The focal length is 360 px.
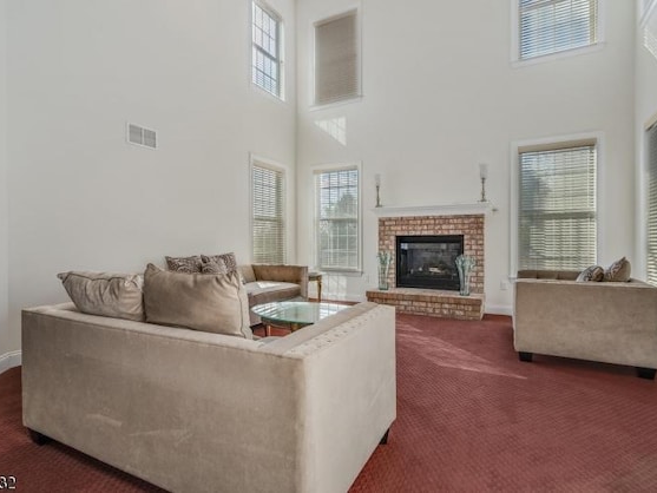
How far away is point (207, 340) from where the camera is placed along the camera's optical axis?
1295 mm

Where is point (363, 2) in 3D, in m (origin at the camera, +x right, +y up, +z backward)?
(0.58, 3.97, -5.88)

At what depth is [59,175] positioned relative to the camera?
10.2ft

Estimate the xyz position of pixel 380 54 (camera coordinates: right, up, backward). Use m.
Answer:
(0.84, 3.08, -5.80)

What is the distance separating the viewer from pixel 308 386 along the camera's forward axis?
3.59ft

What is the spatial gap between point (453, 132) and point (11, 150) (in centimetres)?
506

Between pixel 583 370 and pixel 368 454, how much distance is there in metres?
2.29

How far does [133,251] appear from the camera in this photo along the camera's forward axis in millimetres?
3720

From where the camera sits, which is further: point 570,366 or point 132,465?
point 570,366

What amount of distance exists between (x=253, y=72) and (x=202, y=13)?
1079 mm

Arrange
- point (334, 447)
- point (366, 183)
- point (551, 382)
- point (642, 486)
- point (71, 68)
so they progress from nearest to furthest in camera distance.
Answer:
point (334, 447)
point (642, 486)
point (551, 382)
point (71, 68)
point (366, 183)

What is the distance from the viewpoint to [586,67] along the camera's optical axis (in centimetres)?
456

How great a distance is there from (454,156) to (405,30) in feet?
7.10

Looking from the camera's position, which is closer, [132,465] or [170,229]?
[132,465]

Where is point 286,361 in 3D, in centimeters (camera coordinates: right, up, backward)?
(-13, -35, -111)

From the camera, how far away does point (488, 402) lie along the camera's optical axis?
91.6 inches

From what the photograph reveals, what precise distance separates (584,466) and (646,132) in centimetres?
403

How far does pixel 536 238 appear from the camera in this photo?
4.87 meters

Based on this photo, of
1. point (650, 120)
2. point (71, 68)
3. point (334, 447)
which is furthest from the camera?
point (650, 120)

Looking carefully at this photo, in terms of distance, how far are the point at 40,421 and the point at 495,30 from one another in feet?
20.7

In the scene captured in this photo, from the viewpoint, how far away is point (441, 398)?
2401 millimetres

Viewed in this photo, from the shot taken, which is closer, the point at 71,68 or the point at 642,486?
the point at 642,486

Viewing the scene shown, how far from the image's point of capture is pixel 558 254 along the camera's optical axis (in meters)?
4.76
